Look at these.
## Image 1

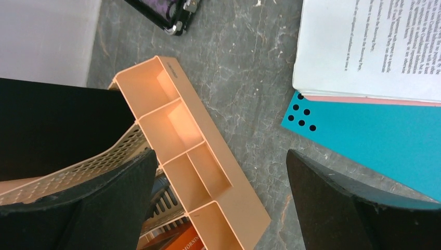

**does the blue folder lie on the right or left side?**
right

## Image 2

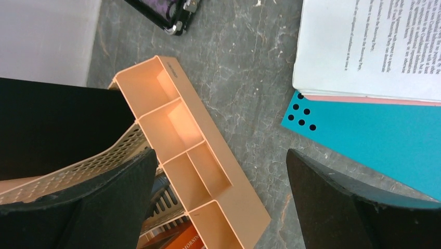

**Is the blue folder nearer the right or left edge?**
right

